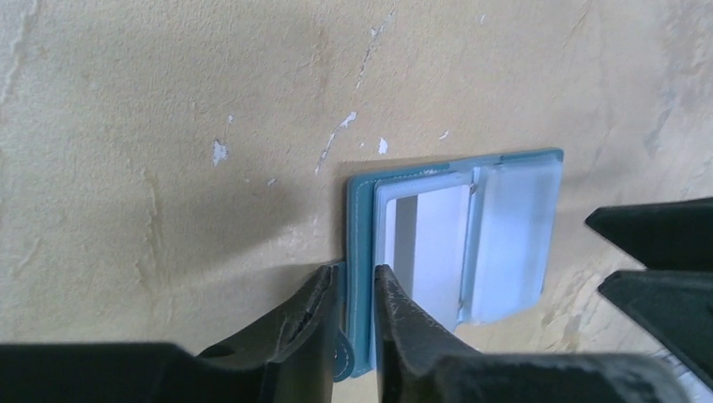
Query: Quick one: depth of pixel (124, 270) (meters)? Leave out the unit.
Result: 0.14
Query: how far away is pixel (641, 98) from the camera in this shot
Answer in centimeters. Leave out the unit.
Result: 29
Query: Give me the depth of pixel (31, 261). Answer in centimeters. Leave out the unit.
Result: 13
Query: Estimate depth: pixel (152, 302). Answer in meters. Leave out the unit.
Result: 0.15
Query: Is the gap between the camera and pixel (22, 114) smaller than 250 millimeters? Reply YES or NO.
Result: YES
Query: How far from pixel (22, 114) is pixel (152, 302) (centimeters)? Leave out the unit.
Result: 7
